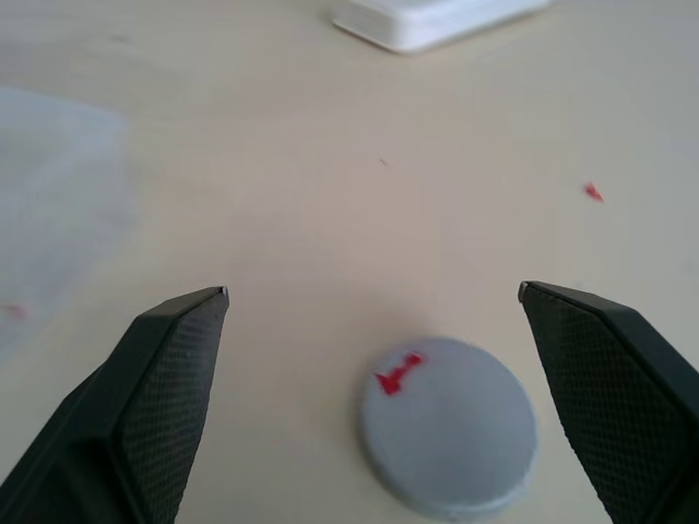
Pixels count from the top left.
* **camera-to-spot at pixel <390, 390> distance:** 5.1 inches.
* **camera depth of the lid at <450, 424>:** 4.9 inches.
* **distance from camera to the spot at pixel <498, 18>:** 13.9 inches.
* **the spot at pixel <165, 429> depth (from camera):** 2.7 inches.
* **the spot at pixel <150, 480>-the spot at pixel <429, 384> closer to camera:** The spot at pixel <150, 480>.
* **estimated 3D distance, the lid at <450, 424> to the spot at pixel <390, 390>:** 0.8 inches.
